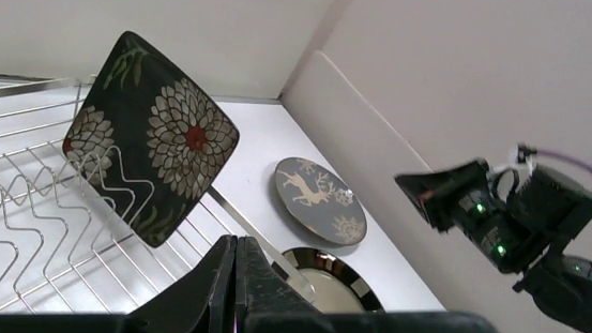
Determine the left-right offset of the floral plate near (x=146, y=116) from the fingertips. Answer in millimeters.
left by 115 millimeters
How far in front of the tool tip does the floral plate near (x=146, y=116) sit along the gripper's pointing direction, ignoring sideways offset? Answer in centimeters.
about 29.3 centimeters
